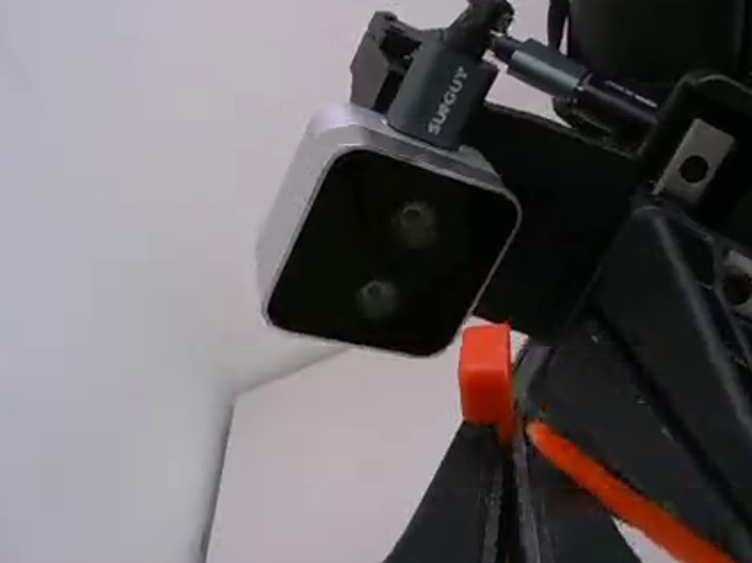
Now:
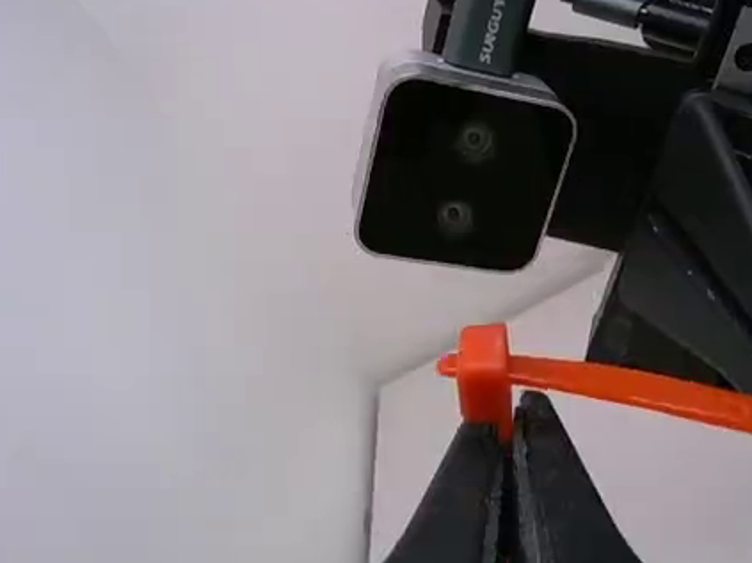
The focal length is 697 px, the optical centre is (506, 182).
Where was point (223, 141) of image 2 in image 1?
[95, 115]
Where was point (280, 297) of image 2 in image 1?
[138, 290]
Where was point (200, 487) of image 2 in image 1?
[14, 500]
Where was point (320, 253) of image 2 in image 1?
[190, 247]
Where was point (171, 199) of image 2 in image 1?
[26, 173]
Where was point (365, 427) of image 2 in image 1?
[215, 436]
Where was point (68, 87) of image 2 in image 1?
out of view
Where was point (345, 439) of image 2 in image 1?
[192, 449]
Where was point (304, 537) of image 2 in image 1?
[132, 557]
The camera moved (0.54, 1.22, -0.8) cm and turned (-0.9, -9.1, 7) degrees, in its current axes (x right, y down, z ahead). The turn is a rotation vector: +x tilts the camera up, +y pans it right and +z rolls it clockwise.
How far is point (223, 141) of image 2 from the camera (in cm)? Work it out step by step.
Same point in image 1: (95, 115)
Lens distortion: small
Without the rotation = (95, 115) rotated by (0.9, 9.1, -7) degrees = (227, 150)
Parallax in y = 150 − 141 = 9 px, too small to triangulate
Estimated depth ≈ 87.0 cm
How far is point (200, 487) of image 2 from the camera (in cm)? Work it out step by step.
Same point in image 1: (14, 500)
Lens distortion: small
Without the rotation = (14, 500) rotated by (0.9, 9.1, -7) degrees = (203, 506)
Parallax in y = 506 − 487 = 19 px
Pixels from centre = 506 − 182 = 324 px
Depth = (focal length × move down − pixels from centre × move ahead) ÷ parallax = (697 × 1.22 − 324 × (-0.8)) ÷ 19 = (850.34 − (-259.2)) ÷ 19 = 1109.54 ÷ 19 = 58.4 cm
